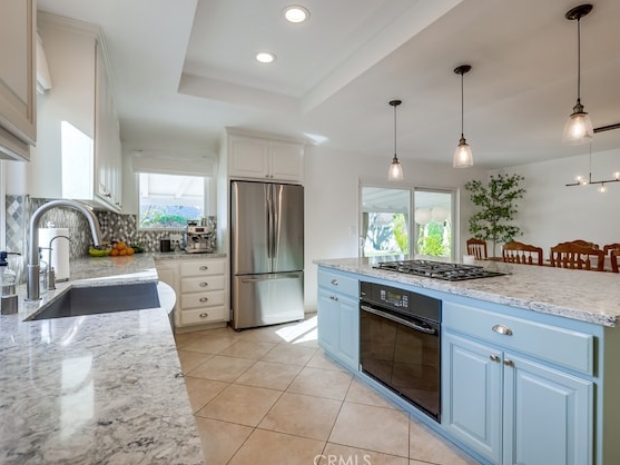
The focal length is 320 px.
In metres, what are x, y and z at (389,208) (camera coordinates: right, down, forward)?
(1.26, -0.38, 5.08)

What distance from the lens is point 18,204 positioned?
5.80 ft

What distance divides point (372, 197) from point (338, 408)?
3388 millimetres

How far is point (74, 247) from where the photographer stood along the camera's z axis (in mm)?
2940

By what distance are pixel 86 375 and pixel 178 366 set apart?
182 millimetres

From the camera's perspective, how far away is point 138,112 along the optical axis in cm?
324

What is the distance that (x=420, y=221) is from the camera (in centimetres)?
530

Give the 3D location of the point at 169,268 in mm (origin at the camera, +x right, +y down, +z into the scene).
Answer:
(-1509, 391, 3534)

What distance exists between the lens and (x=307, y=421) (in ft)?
6.47

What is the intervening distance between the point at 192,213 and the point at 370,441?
11.6ft

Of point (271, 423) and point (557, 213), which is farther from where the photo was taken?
point (557, 213)

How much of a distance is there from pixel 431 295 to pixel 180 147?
12.2 ft

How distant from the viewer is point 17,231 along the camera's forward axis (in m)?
1.76

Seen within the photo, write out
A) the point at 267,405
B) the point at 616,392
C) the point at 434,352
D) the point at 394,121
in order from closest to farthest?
the point at 616,392 → the point at 434,352 → the point at 267,405 → the point at 394,121

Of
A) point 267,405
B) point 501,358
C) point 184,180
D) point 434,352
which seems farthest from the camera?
point 184,180

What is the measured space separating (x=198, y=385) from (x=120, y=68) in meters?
2.36

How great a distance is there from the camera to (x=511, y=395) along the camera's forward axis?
1.36 metres

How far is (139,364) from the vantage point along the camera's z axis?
77 centimetres

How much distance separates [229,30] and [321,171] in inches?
94.7

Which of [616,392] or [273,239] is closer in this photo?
[616,392]

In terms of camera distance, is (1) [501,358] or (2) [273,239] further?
(2) [273,239]

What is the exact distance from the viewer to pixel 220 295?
377cm

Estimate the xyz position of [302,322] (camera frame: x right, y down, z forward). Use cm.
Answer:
(-9, 111, 400)
